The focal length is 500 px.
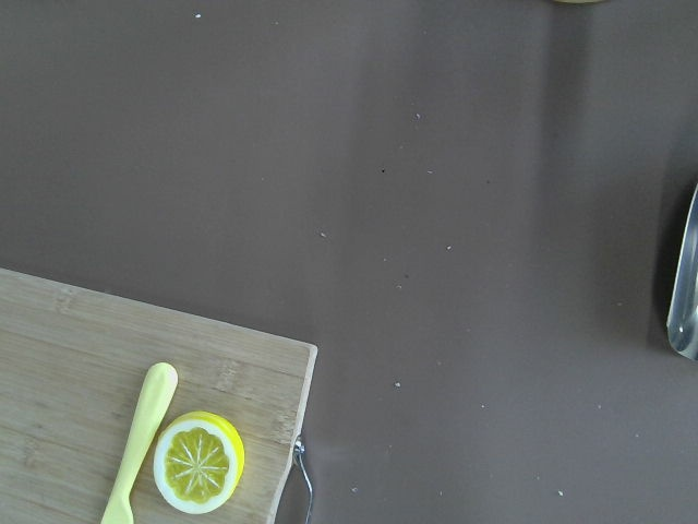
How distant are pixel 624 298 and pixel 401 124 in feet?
0.591

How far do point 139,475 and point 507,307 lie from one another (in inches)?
10.65

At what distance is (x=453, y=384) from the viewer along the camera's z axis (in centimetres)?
32.7

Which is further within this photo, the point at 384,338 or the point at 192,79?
the point at 192,79

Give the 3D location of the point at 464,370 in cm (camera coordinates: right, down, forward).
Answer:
(7.4, 7.1, 32.7)

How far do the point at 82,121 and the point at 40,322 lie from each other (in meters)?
0.154

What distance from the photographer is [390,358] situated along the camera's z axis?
0.335 metres

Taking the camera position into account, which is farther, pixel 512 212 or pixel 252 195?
pixel 252 195

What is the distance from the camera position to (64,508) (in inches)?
13.86

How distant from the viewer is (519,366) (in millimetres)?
321

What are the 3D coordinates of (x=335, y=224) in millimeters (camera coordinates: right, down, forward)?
(-10, -25, 347)

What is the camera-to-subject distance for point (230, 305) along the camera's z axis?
35.7 centimetres

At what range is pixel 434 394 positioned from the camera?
0.329 meters

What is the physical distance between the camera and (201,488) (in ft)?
1.047

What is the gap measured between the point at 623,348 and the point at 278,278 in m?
0.226

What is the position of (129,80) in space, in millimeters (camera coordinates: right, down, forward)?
(-168, -137, 382)

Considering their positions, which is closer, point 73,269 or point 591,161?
point 591,161

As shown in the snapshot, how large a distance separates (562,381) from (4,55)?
484 mm

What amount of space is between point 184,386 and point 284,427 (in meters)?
0.074

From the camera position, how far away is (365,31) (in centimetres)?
35.2

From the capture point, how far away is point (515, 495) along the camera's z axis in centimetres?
31.7
